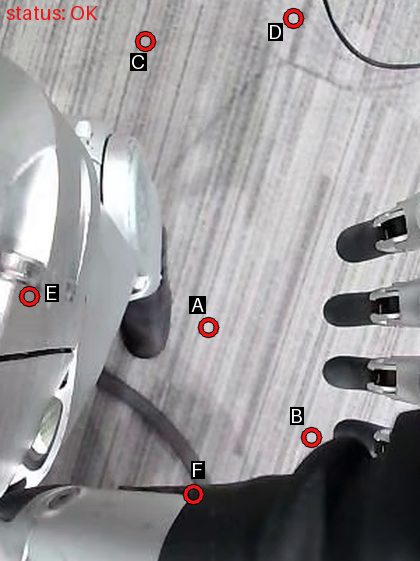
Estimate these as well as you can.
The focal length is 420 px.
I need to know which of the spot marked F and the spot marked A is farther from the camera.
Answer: The spot marked A.
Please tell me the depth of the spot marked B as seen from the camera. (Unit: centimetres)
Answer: 60.4 centimetres.
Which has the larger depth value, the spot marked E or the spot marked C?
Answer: The spot marked C.
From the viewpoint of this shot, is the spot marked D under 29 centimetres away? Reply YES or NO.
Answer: NO.
